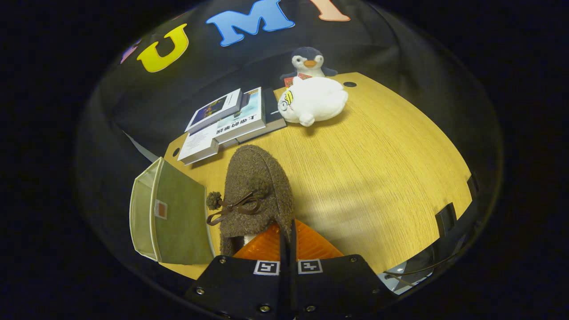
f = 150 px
- Depth to the wooden table located at x=378, y=177, please.
A. 26 centimetres
B. 39 centimetres
C. 58 centimetres
- A. 26 centimetres
- Depth to the penguin plush located at x=308, y=62, please.
A. 70 centimetres
B. 152 centimetres
C. 15 centimetres
D. 33 centimetres
- D. 33 centimetres
- Depth to the white plush toy located at x=316, y=102, please.
A. 9 centimetres
B. 5 centimetres
C. 33 centimetres
D. 17 centimetres
- C. 33 centimetres
